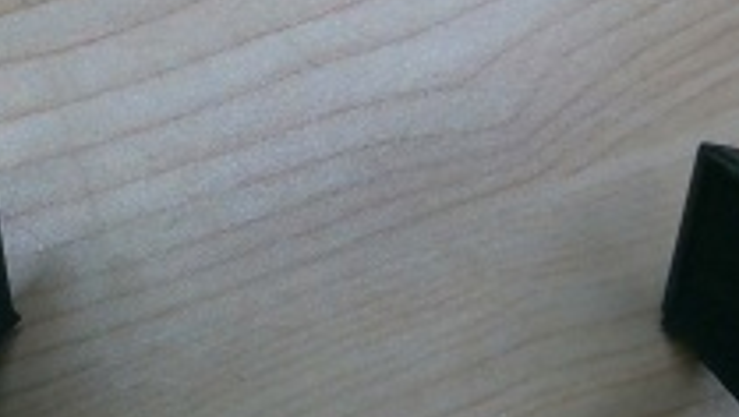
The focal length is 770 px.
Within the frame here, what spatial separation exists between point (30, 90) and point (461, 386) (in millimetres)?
75

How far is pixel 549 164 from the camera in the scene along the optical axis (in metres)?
0.115

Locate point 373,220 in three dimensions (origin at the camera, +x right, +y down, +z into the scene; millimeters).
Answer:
(0, 2, 108)

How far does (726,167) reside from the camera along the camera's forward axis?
8.7 centimetres

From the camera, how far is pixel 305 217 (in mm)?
107

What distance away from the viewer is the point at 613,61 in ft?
0.406

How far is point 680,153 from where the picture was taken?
11.9cm

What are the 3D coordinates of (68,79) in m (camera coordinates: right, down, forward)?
(-0.045, -0.019, 0.111)

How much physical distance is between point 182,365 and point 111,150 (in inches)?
1.30

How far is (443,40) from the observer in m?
0.122

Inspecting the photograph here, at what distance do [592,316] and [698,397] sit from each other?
1.6 centimetres

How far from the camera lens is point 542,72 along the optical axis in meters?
0.121

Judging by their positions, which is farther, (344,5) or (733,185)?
(344,5)

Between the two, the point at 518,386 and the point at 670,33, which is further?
the point at 670,33

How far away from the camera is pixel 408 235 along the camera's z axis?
0.354ft

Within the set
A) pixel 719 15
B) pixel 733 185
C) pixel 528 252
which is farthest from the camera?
pixel 719 15

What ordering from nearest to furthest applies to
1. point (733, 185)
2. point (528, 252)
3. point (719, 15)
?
point (733, 185), point (528, 252), point (719, 15)

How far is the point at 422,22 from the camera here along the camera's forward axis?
12.2 cm

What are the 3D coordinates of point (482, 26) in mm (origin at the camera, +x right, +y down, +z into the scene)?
(17, -29, 123)

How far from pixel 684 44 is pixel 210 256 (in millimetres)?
82

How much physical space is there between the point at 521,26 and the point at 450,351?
2.13 inches
